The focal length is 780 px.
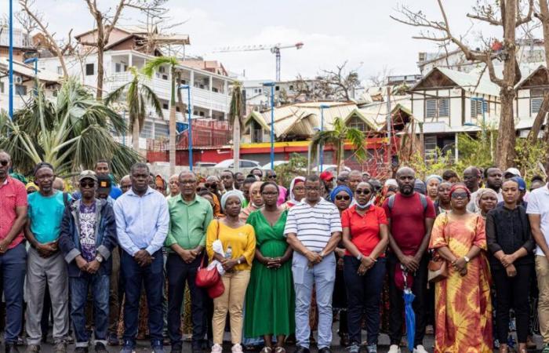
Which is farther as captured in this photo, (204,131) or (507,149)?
(204,131)

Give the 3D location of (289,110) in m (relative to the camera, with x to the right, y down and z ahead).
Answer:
(1.08, -4.70, 55.28)

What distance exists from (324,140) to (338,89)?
23.8 m

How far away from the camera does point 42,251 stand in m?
8.66

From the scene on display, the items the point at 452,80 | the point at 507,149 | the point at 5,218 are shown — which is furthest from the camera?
the point at 452,80

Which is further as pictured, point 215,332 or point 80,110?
point 80,110

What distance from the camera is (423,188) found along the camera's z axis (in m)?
10.2

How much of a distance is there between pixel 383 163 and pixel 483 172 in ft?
54.0

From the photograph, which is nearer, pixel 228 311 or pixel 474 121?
pixel 228 311

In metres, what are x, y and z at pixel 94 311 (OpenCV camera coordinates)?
(-2.05, 1.54, 8.88)

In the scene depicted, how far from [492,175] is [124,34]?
4962 cm

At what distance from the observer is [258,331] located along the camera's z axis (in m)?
9.05

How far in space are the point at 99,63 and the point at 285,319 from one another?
61.0ft

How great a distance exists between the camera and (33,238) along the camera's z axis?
8711 mm

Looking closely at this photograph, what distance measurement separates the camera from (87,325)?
9773 mm

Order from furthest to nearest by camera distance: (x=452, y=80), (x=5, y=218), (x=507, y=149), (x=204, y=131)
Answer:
(x=204, y=131)
(x=452, y=80)
(x=507, y=149)
(x=5, y=218)

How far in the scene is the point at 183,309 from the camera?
9820 millimetres

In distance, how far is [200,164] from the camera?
48344 millimetres

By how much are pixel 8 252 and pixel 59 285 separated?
0.68m

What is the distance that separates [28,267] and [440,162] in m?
16.2

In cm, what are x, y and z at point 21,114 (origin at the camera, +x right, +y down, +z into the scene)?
(-592, -144, 1823)

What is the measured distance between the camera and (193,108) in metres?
60.0

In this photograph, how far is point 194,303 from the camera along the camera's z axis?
29.5ft
